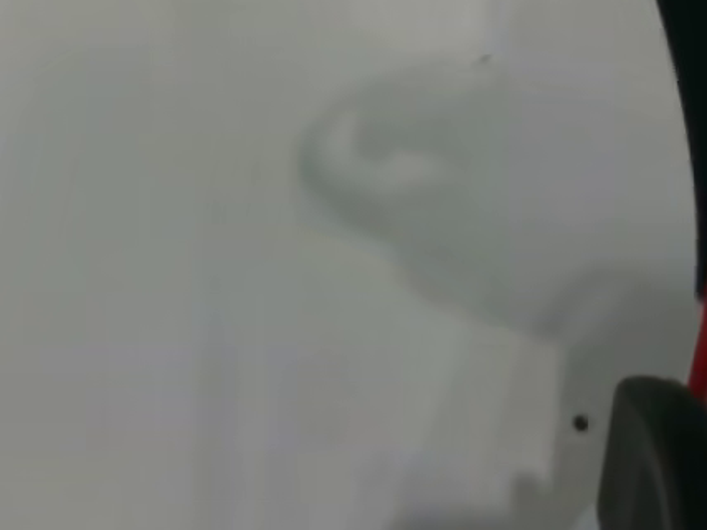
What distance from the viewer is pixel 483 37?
299mm

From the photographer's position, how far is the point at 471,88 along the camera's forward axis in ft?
0.968

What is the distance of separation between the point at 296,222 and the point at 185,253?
3.4 cm

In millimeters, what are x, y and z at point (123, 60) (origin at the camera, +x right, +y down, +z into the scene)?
(-73, -65, 317)

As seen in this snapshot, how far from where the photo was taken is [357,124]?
297 mm

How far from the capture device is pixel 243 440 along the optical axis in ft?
0.903

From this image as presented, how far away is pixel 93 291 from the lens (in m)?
0.295

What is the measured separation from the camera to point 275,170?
0.297 meters

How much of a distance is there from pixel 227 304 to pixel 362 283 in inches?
1.54

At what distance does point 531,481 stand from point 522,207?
7.4cm

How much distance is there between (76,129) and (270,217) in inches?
2.79

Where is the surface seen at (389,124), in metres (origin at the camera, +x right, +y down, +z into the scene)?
(0.010, -0.041, 0.296)

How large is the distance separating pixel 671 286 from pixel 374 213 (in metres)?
0.081

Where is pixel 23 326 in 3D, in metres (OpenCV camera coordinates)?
(-0.097, 0.018, 0.295)

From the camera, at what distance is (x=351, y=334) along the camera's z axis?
0.279 m

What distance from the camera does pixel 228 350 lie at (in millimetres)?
283

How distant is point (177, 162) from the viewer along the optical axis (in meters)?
0.303

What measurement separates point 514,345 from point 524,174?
49mm
